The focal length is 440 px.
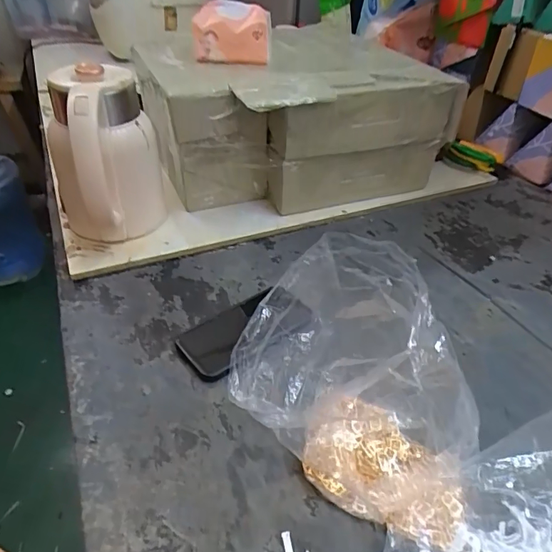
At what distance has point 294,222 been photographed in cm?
72.9

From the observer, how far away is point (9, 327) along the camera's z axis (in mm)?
1522

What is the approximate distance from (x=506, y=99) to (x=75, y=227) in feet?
2.759

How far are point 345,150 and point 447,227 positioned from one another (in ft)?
0.704

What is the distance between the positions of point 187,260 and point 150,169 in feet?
0.476

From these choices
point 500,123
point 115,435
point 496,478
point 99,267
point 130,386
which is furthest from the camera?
point 500,123

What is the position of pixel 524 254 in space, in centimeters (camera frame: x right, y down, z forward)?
(39.1, -3.3, 69.2)

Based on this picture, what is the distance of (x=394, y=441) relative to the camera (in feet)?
1.445

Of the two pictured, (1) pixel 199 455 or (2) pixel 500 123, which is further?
(2) pixel 500 123

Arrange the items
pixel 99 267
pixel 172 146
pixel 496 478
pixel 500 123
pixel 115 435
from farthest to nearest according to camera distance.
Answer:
pixel 500 123 > pixel 172 146 > pixel 99 267 > pixel 115 435 > pixel 496 478

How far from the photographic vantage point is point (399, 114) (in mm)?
682

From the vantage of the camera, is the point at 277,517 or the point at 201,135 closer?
the point at 277,517

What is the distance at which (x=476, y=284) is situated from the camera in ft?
2.075

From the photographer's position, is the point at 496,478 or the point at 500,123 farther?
the point at 500,123

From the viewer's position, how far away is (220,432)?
45.0 cm

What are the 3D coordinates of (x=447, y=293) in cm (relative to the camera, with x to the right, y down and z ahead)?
(23.6, 2.4, 60.5)

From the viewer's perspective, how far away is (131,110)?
0.639 metres

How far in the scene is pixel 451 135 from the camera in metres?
0.717

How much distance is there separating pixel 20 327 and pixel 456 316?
4.826 ft

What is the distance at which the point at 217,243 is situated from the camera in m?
0.685

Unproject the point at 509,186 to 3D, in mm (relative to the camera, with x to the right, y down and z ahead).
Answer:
(466, -179, 876)

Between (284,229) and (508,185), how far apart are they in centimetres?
48.5

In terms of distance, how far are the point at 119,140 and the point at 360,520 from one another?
1.786ft
